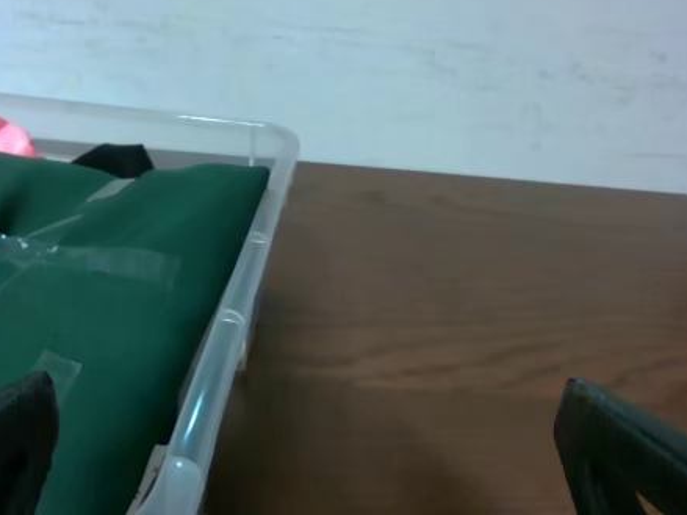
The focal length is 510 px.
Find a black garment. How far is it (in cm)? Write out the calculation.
Position in the image: (124, 162)
Edge pixels: (77, 159), (152, 163)
Size in the image = sqrt((152 - 77)^2 + (163 - 159)^2) = 75 px
Real size: about 4.8 cm
Depth = focal length * real size / size in the image = 510 * 4.8 / 75 = 32.6 cm
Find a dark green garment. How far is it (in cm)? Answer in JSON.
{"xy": [107, 302], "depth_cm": 17.1}
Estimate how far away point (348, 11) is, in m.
0.530
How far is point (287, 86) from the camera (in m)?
0.568
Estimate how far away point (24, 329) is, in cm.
15.6
